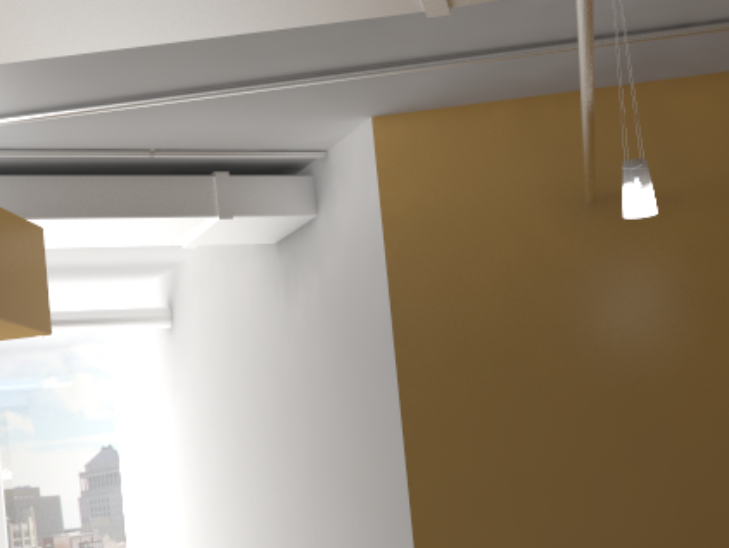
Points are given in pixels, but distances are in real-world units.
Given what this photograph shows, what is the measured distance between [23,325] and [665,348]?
13.1 ft

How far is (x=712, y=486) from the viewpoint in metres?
9.43

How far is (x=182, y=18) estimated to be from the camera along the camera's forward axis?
6476 mm

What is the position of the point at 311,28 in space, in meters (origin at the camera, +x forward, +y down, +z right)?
(8.26, -1.28, -0.27)

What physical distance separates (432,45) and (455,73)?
0.60 meters

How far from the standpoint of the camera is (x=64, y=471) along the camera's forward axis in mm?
16964

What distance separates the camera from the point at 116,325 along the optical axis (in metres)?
14.8

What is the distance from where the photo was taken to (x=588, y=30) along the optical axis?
6240 mm

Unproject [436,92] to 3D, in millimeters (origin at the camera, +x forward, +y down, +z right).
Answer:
(9675, -1121, 450)

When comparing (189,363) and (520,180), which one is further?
(189,363)

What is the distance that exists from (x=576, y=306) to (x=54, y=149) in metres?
3.54

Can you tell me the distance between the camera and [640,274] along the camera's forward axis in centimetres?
970

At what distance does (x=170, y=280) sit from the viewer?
14999 mm

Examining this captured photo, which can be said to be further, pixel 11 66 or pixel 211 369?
pixel 211 369

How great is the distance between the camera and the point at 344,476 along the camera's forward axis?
10.8 metres

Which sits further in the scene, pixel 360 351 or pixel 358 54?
pixel 360 351

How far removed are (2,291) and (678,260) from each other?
4.16 metres

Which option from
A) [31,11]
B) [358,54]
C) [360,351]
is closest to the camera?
[31,11]

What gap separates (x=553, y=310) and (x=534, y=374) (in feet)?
1.39

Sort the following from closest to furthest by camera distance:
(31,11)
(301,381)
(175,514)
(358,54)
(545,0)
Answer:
1. (31,11)
2. (545,0)
3. (358,54)
4. (301,381)
5. (175,514)

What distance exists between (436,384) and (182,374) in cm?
540

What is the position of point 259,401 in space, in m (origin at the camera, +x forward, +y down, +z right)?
(12.51, 1.05, -0.85)

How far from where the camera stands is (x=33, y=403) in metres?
17.0
